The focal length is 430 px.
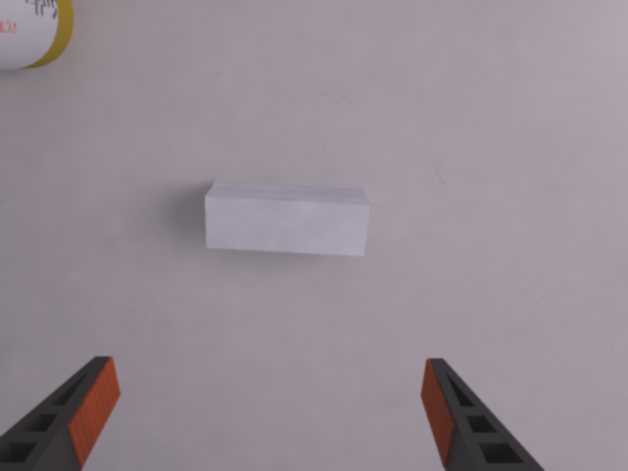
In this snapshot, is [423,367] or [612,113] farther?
[423,367]

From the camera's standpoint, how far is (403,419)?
0.317 metres

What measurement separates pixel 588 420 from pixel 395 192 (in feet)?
0.768

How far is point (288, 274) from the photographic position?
0.271 metres

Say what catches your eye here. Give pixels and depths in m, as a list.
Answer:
- block [287,218]: 0.225 m

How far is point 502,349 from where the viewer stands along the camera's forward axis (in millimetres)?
295

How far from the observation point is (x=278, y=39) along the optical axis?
0.723ft

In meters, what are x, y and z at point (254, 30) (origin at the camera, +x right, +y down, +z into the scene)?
(-0.030, -0.103, 0.219)

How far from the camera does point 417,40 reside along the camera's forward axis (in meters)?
0.222

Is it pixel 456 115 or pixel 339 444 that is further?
pixel 339 444

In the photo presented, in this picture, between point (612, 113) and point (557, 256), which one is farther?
point (557, 256)

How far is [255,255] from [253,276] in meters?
0.014

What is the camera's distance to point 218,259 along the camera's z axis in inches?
10.48

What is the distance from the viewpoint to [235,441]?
322mm

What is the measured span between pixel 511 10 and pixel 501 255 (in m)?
0.136

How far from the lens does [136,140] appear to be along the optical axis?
23.8cm

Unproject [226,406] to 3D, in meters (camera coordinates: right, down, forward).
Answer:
(-0.063, 0.122, 0.310)
